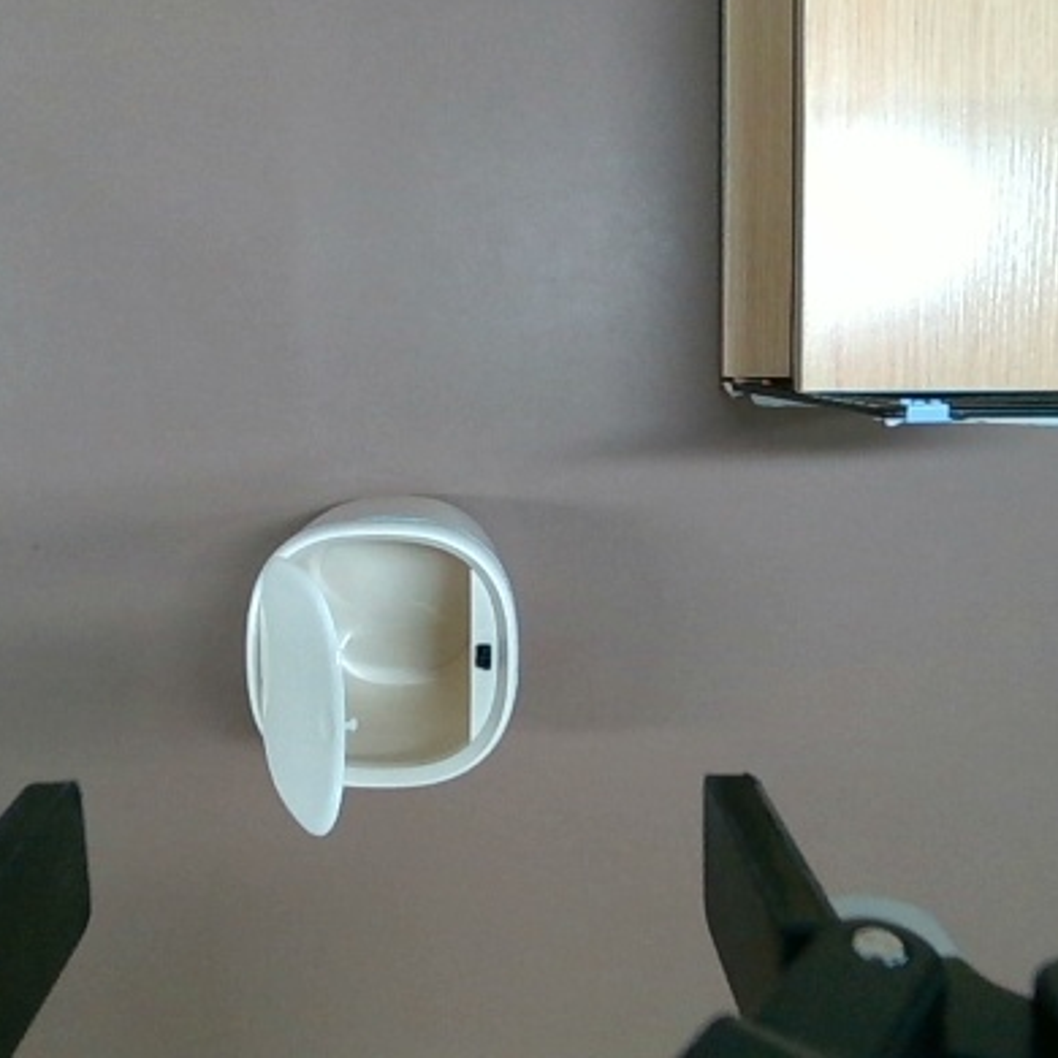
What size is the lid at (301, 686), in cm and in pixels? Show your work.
True size ≈ 12.1 cm
Edges: (295, 564), (308, 827)
Apparent size = √((308 - 295)² + (827 - 564)²) = 263 px
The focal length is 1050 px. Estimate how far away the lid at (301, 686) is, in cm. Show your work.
Distance from the camera = focal length × true size / apparent size = 1050 × 12.1 / 263 = 48.3 cm
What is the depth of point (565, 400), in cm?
63.9
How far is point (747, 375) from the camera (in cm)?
62.0
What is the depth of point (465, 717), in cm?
56.7
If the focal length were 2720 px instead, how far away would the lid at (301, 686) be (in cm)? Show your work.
Distance from the camera = focal length × true size / apparent size = 2720 × 12.1 / 263 = 125.1 cm
